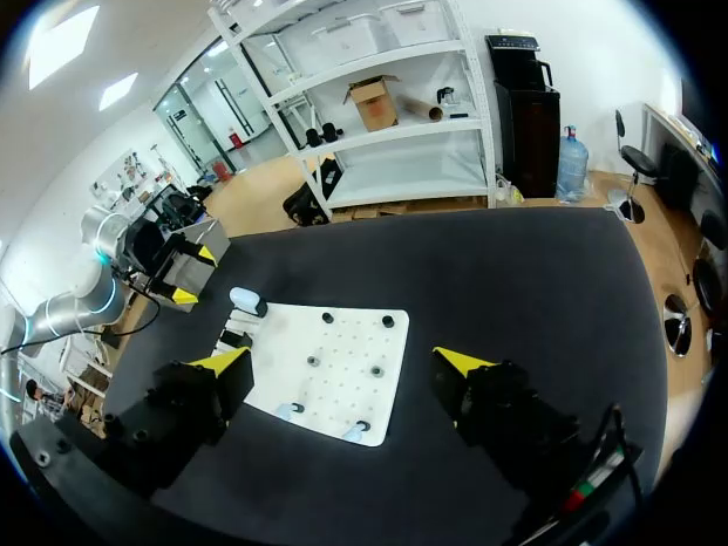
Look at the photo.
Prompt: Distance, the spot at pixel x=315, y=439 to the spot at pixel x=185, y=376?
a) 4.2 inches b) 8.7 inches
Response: b

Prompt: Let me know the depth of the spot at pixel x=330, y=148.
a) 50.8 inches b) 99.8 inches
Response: a

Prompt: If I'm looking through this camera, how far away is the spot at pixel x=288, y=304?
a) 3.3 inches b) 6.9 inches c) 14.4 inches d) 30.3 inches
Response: c

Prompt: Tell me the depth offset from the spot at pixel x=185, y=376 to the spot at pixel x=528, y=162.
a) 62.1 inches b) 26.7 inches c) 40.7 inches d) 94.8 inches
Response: c

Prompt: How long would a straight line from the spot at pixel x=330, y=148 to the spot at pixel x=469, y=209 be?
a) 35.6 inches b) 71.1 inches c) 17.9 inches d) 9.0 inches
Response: a

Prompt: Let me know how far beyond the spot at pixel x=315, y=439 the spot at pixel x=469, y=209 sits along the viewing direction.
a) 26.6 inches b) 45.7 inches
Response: b

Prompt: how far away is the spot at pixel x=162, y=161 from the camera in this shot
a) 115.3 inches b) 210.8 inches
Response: a

